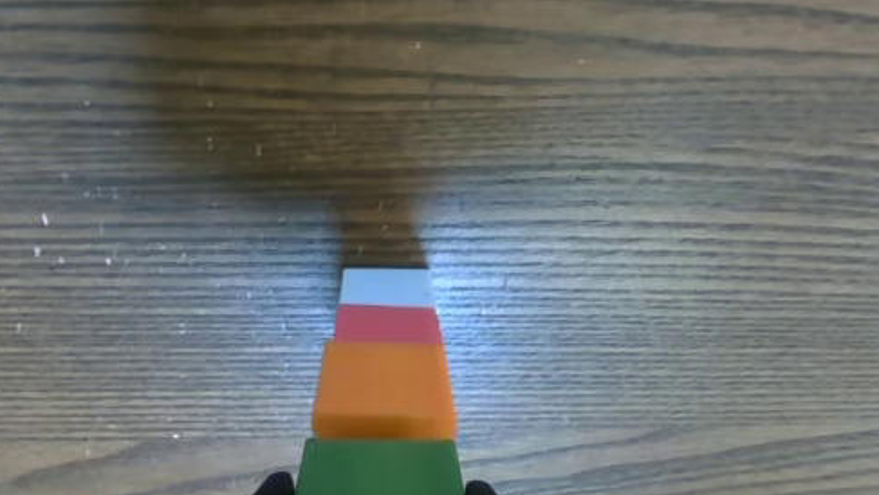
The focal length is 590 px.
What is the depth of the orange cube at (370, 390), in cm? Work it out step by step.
Real span ~ 2.5 cm
Edge pixels: (318, 389), (450, 392)
Apparent span = sqrt((450 - 318)**2 + (392 - 389)**2) = 132 px
Distance from the camera = focal length * real span / apparent span = 590 * 2.5 / 132 = 11.2 cm
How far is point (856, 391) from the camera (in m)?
0.20
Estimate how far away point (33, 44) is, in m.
0.15
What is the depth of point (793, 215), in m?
0.17
